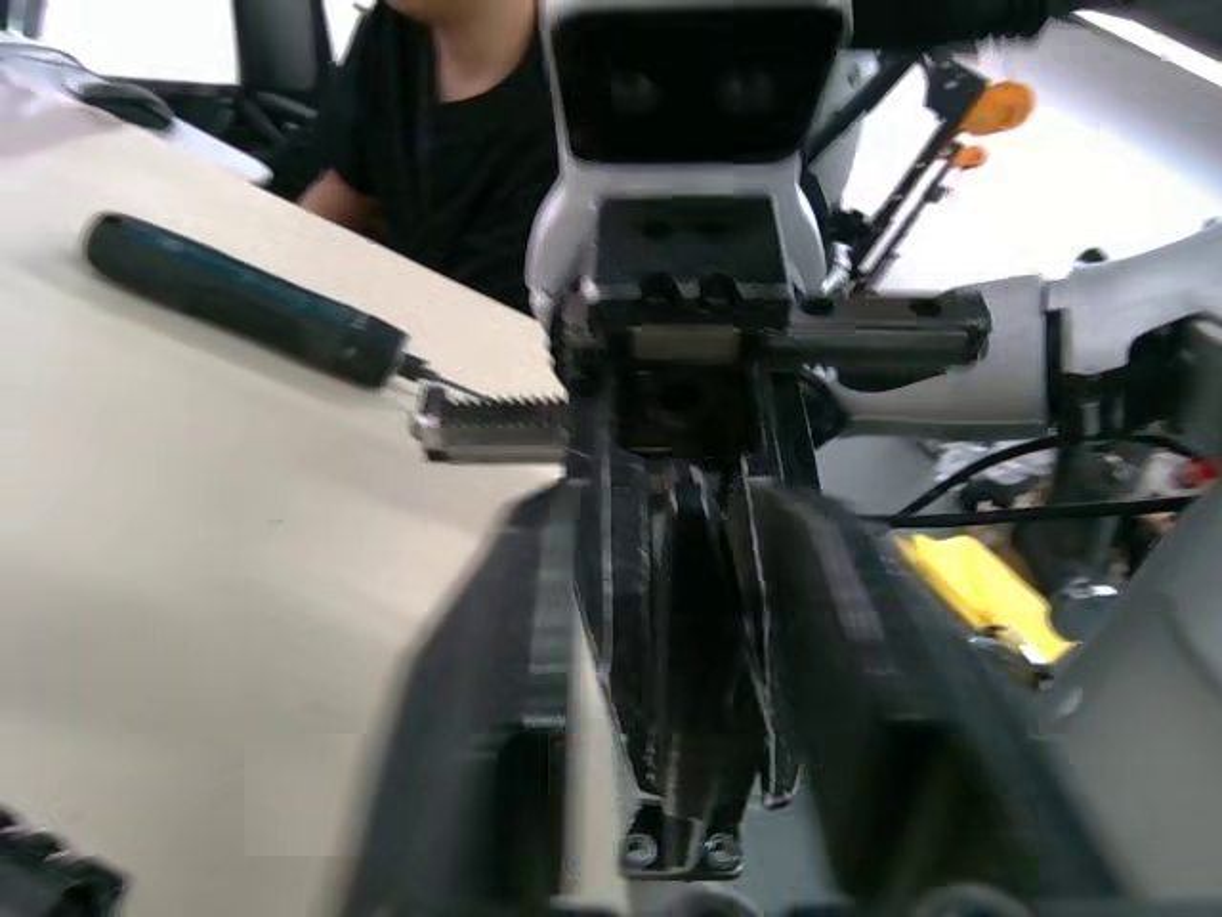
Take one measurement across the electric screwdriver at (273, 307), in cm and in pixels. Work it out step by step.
Real size ≈ 3.9 cm
Opposite edges: (259, 343), (284, 281)
Size in pixels = √((284 - 259)² + (343 - 281)²) = 67 px
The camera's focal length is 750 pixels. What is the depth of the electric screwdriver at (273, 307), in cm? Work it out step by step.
Distance = focal length · real size / size in pixels = 750 · 3.9 / 67 = 43.7 cm
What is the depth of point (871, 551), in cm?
7.8
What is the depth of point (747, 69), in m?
0.12
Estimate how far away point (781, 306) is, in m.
0.13
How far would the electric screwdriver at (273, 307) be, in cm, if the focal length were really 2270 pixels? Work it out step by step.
Distance = focal length · real size / size in pixels = 2270 · 3.9 / 67 = 132.1 cm
